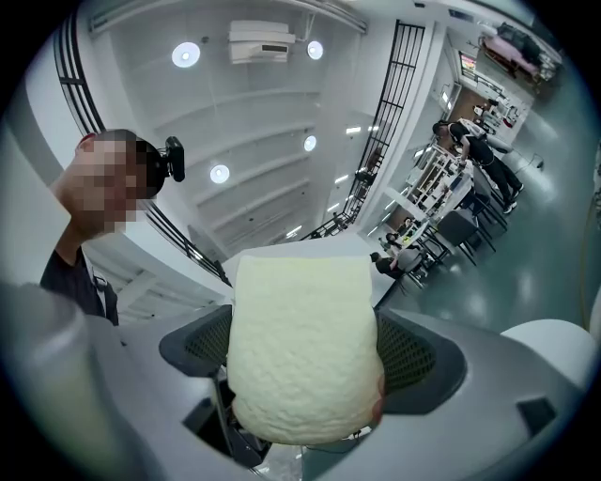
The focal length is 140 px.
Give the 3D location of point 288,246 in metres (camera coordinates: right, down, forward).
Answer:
(-0.338, 0.216, 3.939)

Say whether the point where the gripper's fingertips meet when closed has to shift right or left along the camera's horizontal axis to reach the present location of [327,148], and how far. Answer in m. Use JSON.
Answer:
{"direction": "right", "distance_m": 1.196}

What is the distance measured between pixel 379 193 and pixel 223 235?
21.964ft

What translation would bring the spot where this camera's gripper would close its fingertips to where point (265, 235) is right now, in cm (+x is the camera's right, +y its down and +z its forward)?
(-200.4, -25.5, 775.9)

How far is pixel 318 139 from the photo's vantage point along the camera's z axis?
5.53 metres

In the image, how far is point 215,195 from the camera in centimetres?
457.1

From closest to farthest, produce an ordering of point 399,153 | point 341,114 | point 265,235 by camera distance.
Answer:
point 399,153, point 341,114, point 265,235

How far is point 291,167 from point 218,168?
11.791 ft

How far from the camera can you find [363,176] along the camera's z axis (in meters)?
5.18

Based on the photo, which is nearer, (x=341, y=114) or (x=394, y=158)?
(x=394, y=158)

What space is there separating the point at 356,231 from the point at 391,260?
147.78 inches

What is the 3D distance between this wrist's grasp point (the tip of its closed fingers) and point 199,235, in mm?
4890

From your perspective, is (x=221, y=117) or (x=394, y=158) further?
(x=394, y=158)

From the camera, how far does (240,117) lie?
326.3 cm

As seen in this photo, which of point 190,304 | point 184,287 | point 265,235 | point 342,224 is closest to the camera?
point 184,287

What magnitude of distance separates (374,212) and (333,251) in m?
3.27

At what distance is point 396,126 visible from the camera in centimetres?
309.9

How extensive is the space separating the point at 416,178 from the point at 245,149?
18.158 ft

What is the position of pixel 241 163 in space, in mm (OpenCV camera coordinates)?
(-2071, -2634, 4428)

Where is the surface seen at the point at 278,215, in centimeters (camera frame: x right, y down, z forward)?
(-120.1, -125.0, 747.4)

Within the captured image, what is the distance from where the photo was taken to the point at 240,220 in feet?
19.87

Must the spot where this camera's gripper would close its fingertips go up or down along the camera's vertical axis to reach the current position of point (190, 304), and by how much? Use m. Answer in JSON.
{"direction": "down", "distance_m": 1.210}

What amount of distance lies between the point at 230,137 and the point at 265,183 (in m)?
2.35

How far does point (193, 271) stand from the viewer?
1711mm

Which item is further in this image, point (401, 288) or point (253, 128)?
point (253, 128)

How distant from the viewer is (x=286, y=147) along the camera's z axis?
5031 mm

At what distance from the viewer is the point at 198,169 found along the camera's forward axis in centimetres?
357.8
